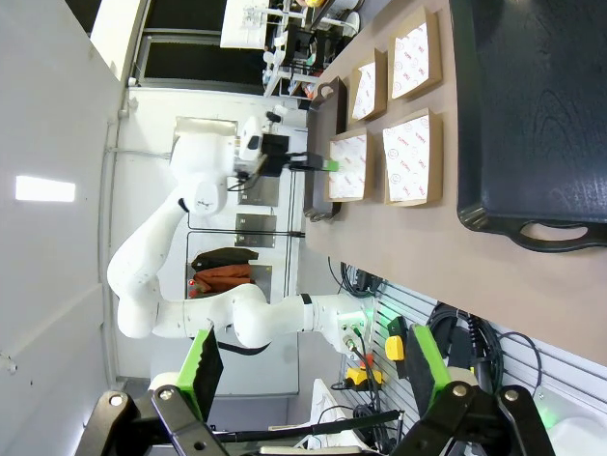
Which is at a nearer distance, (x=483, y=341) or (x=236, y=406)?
(x=483, y=341)

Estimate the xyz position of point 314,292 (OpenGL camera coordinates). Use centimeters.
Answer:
(11.6, -70.3, -380.1)

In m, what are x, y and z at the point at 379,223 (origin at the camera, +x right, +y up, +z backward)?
(0.152, 0.009, -0.689)

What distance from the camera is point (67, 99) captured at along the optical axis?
7.765ft

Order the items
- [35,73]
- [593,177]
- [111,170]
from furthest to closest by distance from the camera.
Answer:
1. [111,170]
2. [35,73]
3. [593,177]

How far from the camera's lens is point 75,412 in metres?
2.408

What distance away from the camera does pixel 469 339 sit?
57.7 centimetres

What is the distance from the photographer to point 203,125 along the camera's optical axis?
413.7 cm

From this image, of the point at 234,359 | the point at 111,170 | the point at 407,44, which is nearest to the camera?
the point at 407,44

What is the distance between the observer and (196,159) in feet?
2.143

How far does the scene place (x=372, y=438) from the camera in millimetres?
869

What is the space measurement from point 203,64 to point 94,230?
251.5 centimetres

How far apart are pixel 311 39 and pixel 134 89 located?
7.850 feet

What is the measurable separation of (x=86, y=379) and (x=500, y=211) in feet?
12.320

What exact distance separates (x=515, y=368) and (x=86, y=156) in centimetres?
368.9

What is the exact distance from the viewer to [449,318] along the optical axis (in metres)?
0.645

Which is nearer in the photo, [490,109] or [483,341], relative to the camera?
[490,109]

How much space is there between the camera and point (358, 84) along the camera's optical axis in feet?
2.603

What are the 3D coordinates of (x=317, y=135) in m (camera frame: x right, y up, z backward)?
(0.043, 0.297, -1.103)

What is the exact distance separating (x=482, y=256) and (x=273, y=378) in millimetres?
4495

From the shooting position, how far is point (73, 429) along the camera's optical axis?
2285 millimetres

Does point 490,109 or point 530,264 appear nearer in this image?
point 530,264

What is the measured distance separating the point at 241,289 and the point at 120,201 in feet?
11.761
